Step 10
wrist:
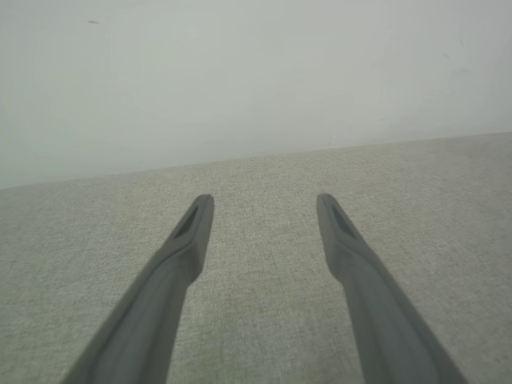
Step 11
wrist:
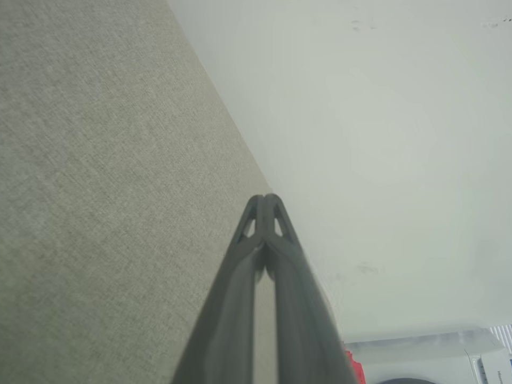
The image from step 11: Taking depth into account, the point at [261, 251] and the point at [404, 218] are 77.6 cm apart.
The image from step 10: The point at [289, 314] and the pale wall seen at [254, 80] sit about 39.0 cm from each other.
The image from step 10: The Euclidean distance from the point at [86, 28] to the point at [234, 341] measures 45.2 cm.
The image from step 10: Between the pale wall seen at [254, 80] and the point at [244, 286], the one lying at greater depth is the pale wall seen at [254, 80].
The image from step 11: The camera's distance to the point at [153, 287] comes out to 19.7 cm.
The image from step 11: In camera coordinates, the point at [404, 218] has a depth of 72.8 cm.
